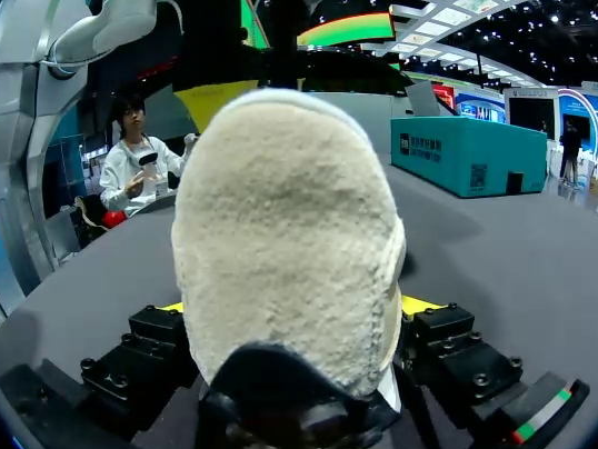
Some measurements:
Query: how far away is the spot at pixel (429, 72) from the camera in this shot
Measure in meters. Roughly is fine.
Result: 4.0
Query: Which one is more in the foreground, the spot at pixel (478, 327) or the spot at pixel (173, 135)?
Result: spot at pixel (478, 327)
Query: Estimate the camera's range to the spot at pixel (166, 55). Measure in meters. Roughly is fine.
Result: 2.1
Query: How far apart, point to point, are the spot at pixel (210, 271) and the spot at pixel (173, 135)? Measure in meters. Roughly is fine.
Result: 2.9
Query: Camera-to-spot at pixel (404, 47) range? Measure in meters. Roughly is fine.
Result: 3.9
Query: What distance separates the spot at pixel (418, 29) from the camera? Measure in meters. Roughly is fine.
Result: 3.5
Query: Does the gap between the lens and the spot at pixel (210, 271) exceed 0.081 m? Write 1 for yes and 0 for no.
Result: 0
